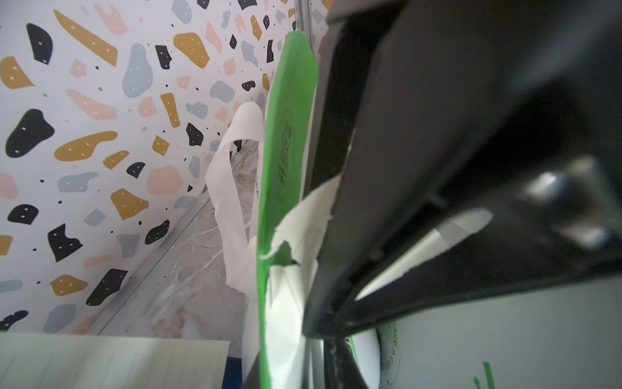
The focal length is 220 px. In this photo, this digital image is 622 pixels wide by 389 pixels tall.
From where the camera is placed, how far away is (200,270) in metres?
0.340

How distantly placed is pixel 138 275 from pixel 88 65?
0.939ft

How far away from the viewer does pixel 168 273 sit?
34.2 cm

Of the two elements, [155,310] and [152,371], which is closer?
[152,371]

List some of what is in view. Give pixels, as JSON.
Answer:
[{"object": "white strip", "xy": [420, 250]}]

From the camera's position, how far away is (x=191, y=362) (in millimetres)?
124

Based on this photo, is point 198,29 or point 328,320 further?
point 198,29

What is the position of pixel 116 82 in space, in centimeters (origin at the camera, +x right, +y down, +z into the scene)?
(-23.9, -14.1, 27.3)

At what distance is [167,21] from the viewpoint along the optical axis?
0.994 feet

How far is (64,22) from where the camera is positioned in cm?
22.3

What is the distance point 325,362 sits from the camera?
0.064 metres

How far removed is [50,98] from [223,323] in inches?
12.13

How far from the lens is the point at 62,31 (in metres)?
0.223

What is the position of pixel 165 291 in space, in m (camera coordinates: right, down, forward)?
(-0.212, 0.125, 0.327)

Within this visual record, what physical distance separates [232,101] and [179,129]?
0.129 m

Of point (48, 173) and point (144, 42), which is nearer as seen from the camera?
point (48, 173)

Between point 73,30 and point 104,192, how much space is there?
173 mm

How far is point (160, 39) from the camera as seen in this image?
0.987 feet
